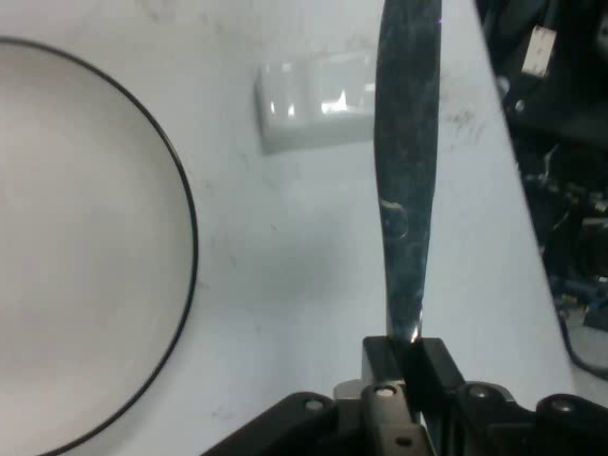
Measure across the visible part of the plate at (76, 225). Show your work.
Actual size ≈ 16.1 cm
Edge pixels: (75, 444), (76, 58)
Size in pixels = √((76 − 75)² + (444 − 58)²) = 386 px
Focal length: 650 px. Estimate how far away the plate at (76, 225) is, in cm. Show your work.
Depth = focal length × actual size ÷ size in pixels = 650 × 16.1 ÷ 386 = 27.1 cm
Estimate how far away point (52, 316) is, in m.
0.290
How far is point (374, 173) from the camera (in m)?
0.302
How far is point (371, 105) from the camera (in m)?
0.286
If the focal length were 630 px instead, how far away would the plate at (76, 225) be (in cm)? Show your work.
Depth = focal length × actual size ÷ size in pixels = 630 × 16.1 ÷ 386 = 26.3 cm
